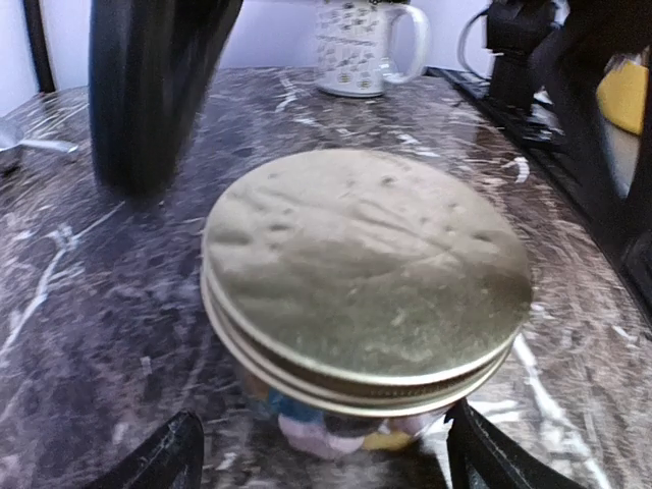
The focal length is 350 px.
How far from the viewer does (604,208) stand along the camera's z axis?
61 mm

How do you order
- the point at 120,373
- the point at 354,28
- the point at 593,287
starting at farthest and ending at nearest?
the point at 354,28
the point at 593,287
the point at 120,373

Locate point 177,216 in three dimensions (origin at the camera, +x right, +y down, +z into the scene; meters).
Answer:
(-0.080, -0.017, 0.189)

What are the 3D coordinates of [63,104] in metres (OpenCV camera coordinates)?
(-0.367, -0.204, 0.384)

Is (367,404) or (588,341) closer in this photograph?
(367,404)

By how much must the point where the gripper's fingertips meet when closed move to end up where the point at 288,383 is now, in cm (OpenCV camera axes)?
(-0.8, -2.7, -2.8)

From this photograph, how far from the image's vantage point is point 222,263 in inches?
3.30

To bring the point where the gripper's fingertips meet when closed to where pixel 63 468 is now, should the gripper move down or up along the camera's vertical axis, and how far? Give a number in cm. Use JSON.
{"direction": "down", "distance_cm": 2.4}

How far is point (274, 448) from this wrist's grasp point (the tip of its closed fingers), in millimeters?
22

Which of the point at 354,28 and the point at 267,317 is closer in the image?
the point at 267,317

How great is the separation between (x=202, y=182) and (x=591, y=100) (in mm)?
211

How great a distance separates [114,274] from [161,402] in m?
0.076

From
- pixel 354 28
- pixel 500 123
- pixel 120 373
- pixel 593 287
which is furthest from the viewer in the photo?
pixel 500 123

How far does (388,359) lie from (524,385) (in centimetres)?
9.2

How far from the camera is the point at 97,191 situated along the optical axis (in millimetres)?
209

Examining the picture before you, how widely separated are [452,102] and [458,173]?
0.625ft

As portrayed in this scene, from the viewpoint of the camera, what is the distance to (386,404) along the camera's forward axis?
0.062 metres

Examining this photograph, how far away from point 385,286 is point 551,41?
0.091 m

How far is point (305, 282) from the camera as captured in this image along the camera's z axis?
0.266ft

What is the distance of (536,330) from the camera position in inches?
5.35

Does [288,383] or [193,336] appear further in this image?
[193,336]

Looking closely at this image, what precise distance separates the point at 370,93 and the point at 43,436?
385 millimetres

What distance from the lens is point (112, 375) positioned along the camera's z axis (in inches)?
4.49

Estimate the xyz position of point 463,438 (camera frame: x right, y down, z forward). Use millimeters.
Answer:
(39, 52, 79)

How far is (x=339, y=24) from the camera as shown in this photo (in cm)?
30.4

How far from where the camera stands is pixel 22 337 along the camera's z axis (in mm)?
119

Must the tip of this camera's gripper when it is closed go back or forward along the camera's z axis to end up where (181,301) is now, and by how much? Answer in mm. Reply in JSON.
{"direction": "forward", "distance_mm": 52}
